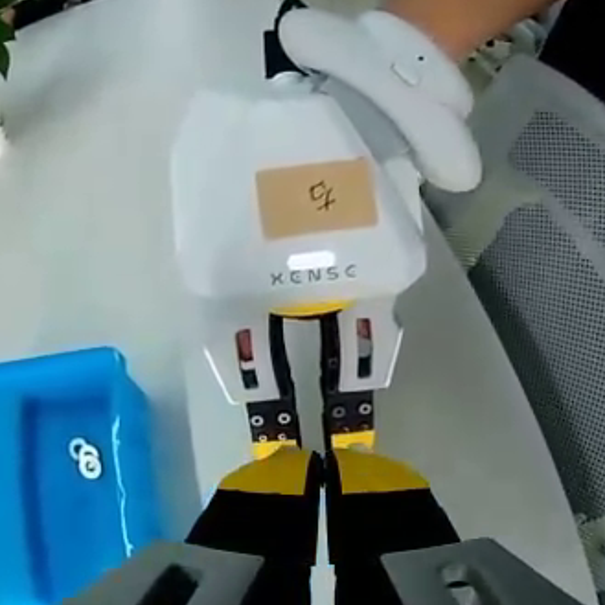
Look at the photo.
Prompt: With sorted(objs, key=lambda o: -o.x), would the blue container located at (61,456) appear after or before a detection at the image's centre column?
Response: After

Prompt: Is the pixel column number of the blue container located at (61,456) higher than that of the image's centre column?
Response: No

